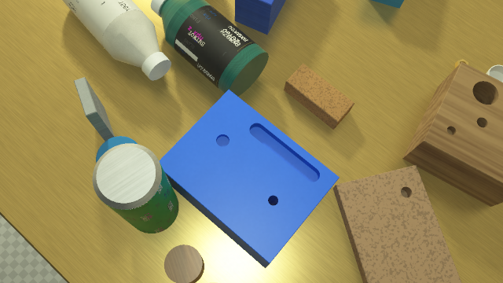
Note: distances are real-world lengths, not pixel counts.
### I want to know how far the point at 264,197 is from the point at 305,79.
153mm

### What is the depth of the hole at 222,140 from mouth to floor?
6mm

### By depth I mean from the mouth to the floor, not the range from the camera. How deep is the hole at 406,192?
13mm

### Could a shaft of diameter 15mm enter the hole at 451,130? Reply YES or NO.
NO

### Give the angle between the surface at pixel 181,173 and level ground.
0 degrees

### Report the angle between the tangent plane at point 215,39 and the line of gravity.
79 degrees

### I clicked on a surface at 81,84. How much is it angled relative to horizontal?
1 degree

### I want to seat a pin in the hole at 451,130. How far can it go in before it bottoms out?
8mm

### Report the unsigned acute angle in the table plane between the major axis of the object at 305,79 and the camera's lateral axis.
41 degrees

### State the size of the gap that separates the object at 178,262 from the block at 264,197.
32mm

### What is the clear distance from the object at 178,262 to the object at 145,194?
25mm

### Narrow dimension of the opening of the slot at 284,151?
15mm

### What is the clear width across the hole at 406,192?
12mm

